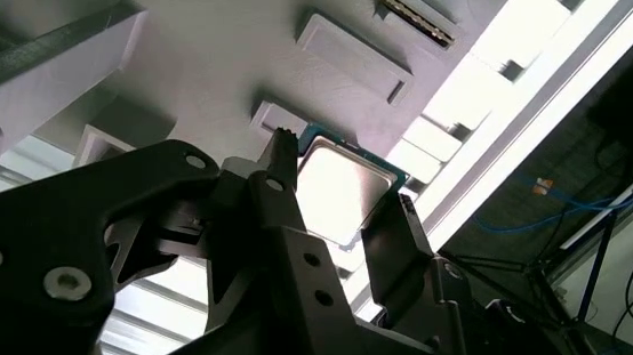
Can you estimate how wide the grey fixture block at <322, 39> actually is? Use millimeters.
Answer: 16
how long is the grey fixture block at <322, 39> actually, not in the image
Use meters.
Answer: 0.057
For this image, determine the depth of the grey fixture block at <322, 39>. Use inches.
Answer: 8.2
